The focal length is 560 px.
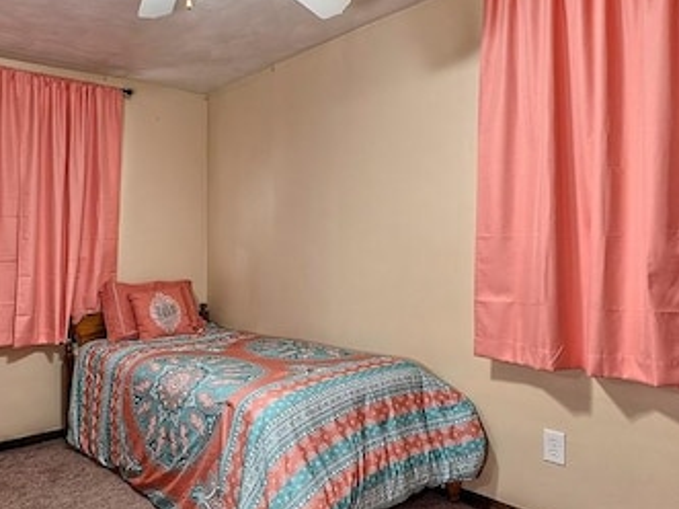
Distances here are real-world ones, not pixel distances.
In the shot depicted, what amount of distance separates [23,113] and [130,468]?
207cm

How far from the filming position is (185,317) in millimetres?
3426

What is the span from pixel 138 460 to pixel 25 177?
5.69ft

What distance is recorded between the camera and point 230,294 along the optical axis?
382 centimetres

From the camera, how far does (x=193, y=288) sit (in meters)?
3.95

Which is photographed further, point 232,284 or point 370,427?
point 232,284

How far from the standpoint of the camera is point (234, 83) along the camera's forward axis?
3778 millimetres

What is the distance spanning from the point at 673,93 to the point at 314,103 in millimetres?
1786

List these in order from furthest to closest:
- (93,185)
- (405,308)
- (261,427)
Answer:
(93,185)
(405,308)
(261,427)

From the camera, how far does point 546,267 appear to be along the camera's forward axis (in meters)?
2.21

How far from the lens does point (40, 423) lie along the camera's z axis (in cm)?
319

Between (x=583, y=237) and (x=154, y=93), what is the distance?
285 cm

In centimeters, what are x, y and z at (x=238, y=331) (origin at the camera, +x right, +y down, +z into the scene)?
(-69, 51, 364)

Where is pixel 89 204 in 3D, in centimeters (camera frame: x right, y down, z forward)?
(-157, -31, 330)

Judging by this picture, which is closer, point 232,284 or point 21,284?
point 21,284

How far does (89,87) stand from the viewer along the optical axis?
3.30 m

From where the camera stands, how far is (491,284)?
2384 millimetres

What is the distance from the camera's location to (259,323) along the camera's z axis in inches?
142

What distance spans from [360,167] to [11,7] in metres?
1.85

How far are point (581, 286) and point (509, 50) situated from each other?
958 mm

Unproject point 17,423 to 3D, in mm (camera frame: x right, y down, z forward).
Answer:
(-1935, 1017, 3087)

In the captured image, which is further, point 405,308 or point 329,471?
point 405,308

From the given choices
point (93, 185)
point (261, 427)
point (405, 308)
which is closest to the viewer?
point (261, 427)
